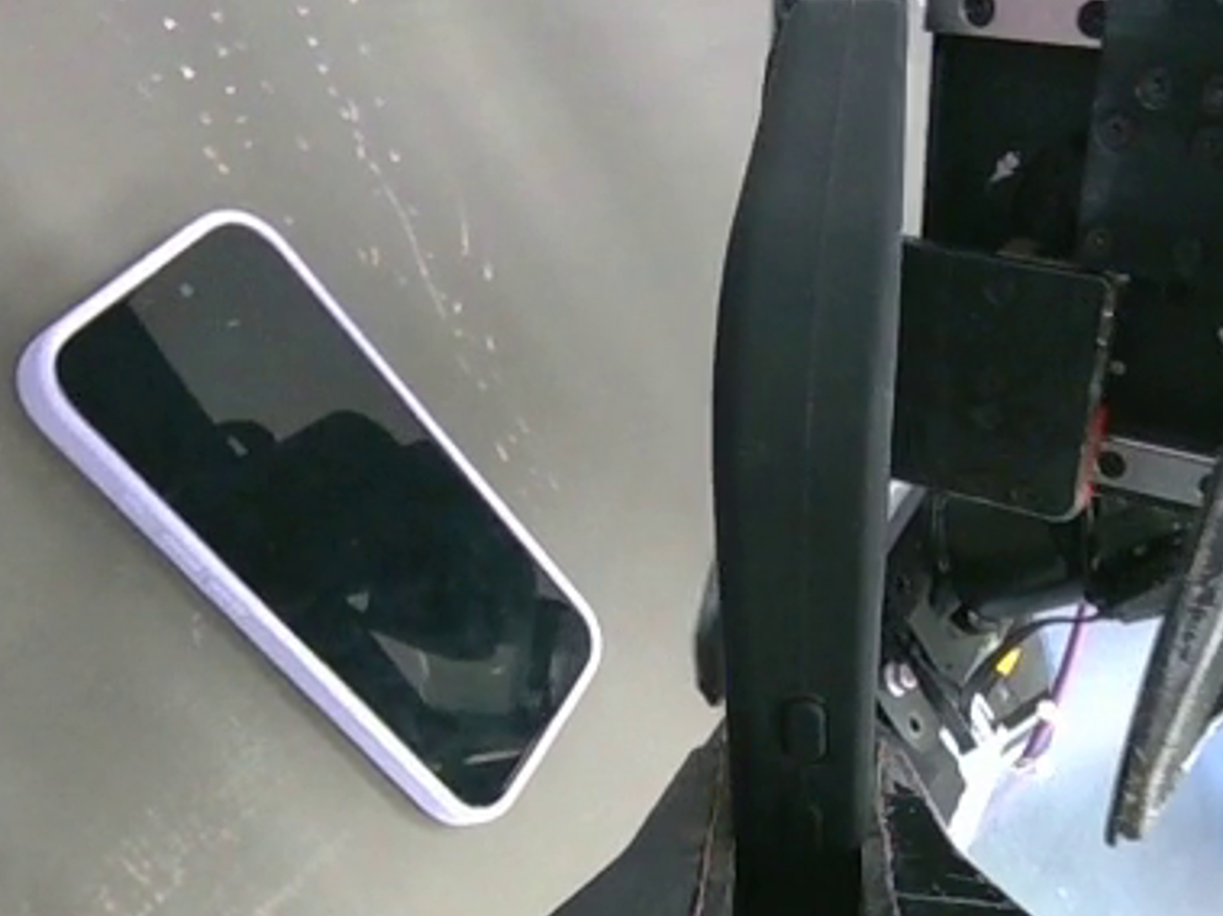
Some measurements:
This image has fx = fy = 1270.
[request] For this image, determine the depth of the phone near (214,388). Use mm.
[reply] Roughly 282 mm
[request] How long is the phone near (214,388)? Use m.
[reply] Roughly 0.151 m
